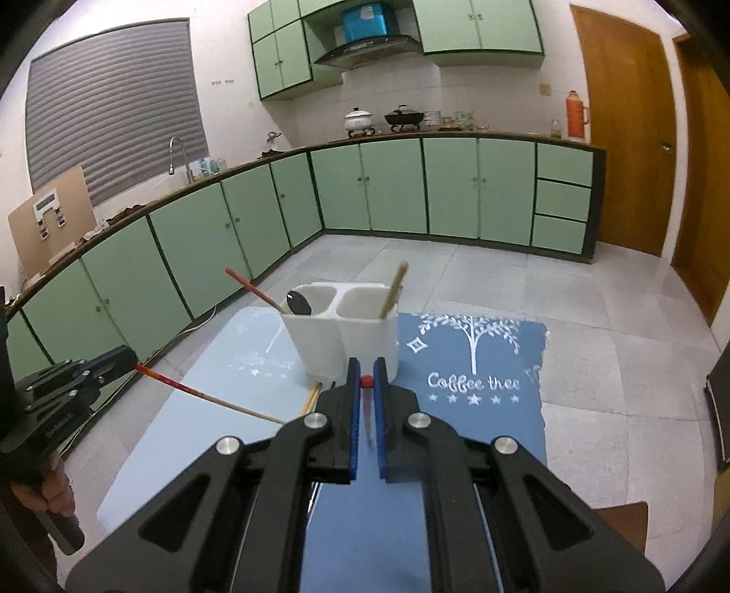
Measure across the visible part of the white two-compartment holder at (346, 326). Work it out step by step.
Actual size ~ 14.0 cm
Edges: (287, 329), (396, 332)
Size in the image = sqrt((396 - 287)**2 + (332 - 329)**2) = 109 px
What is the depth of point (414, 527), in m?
0.210
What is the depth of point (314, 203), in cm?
220.7
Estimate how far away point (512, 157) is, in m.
1.342
